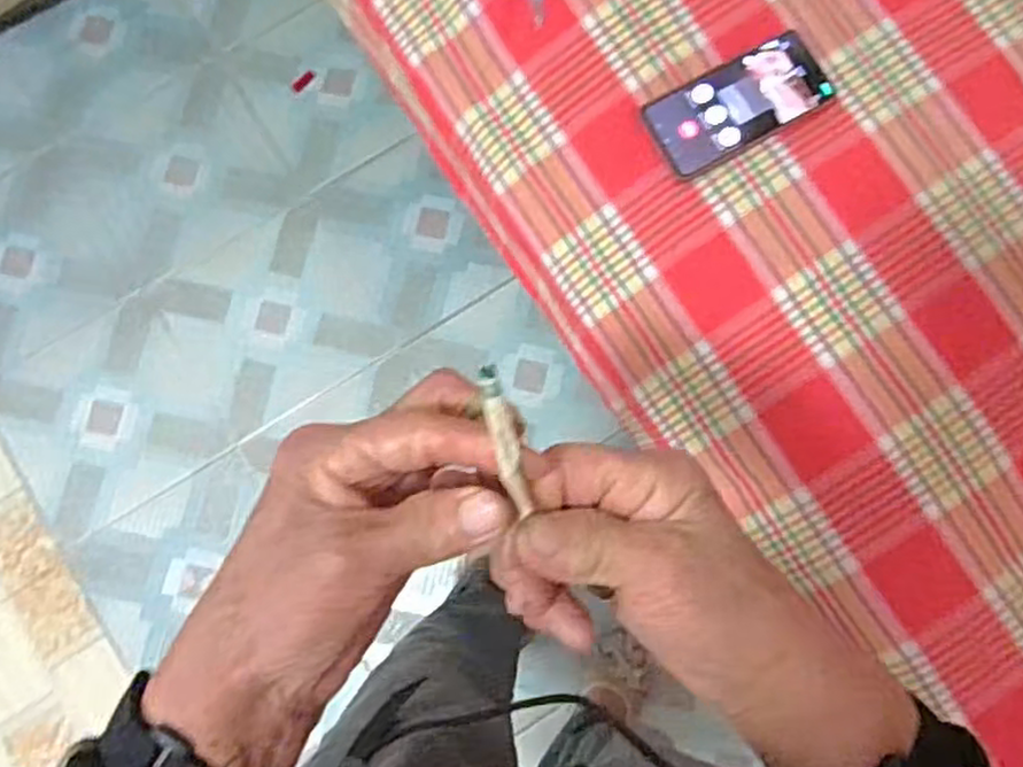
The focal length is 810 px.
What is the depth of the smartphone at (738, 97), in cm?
69.9
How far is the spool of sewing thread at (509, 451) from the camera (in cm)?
28.0
